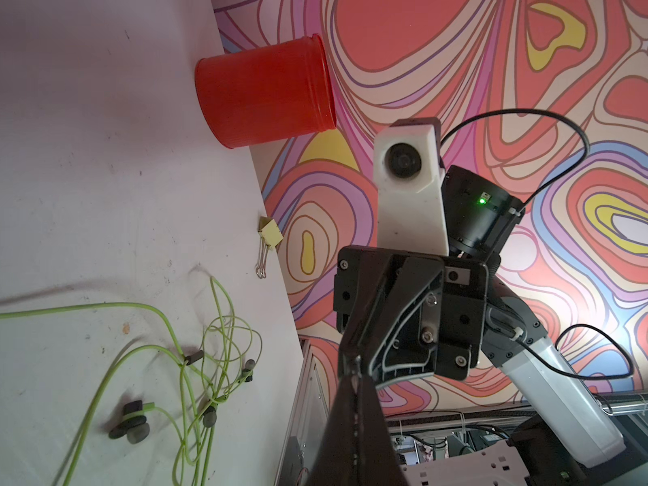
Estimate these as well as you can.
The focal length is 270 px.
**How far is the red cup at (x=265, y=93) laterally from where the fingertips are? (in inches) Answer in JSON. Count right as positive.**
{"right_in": -4.1}

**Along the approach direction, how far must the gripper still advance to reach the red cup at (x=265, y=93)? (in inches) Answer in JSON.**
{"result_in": 11.9}

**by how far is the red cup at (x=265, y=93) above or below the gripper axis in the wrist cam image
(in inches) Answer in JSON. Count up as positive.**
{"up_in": 3.4}

